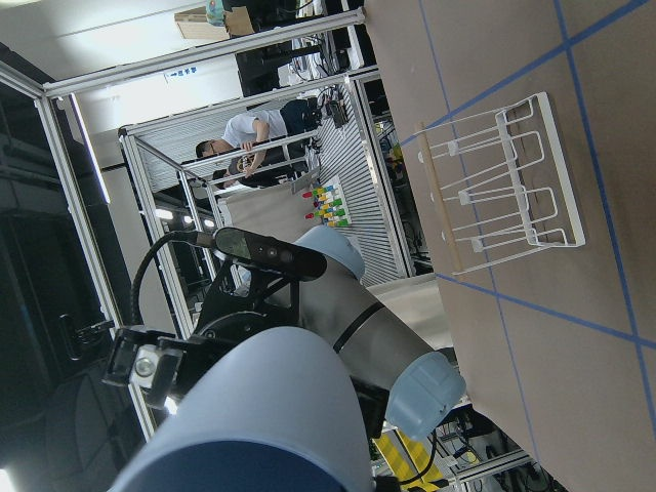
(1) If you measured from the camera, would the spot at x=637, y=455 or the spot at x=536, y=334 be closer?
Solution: the spot at x=637, y=455
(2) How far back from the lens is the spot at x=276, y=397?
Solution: 0.147 meters
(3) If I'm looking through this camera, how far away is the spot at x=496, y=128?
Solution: 0.810 meters
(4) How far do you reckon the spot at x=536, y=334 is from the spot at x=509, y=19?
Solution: 0.561 meters
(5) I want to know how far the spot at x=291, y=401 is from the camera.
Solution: 0.147 meters
